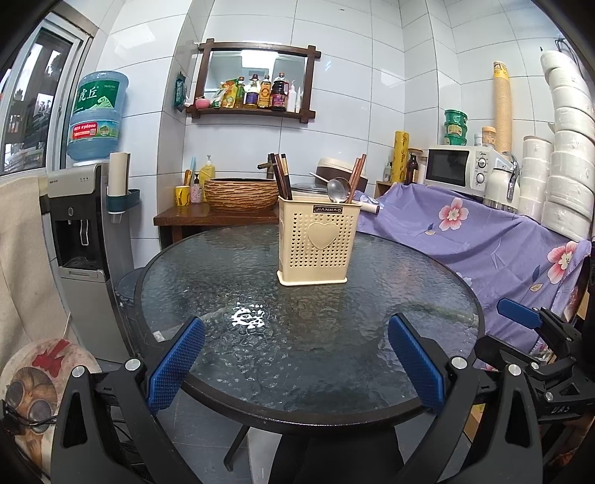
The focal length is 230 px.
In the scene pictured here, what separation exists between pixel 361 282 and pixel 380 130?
53.61 inches

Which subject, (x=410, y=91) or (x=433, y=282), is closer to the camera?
(x=433, y=282)

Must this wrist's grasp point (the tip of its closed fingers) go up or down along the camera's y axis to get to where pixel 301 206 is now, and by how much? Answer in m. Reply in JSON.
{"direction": "up", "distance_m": 0.108}

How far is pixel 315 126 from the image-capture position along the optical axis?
1.291m

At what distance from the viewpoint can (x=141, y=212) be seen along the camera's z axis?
0.882m

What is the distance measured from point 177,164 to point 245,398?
1289 mm

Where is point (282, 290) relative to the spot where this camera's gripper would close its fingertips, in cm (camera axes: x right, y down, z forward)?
(-2.7, 3.7, 27.9)

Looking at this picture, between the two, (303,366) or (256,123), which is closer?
(303,366)

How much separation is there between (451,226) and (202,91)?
152.5cm

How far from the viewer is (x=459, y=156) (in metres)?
0.860

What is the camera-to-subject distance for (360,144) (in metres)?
1.382

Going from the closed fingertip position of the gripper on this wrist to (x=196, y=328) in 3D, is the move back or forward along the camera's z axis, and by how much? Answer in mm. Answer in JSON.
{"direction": "back", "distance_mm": 29}

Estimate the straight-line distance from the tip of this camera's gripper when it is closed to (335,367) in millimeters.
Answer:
160

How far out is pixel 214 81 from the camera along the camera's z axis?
1.060 m

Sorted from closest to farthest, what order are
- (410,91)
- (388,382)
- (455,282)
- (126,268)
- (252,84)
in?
(388,382) → (455,282) → (126,268) → (252,84) → (410,91)

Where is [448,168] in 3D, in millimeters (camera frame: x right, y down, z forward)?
(786, -428, 941)

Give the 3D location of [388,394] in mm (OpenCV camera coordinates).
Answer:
(101, 158, 202)

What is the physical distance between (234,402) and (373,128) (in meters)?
1.648

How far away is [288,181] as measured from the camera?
1.321 ft

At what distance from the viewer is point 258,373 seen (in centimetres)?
22.6

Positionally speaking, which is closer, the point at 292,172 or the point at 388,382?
the point at 388,382

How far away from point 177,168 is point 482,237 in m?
1.521

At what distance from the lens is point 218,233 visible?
27.58 inches

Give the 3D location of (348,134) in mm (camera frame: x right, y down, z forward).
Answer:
(337, -770, 1344)

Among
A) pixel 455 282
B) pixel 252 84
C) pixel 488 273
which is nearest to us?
pixel 455 282

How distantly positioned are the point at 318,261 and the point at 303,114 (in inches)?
44.53

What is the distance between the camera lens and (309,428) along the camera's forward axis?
16.3 cm
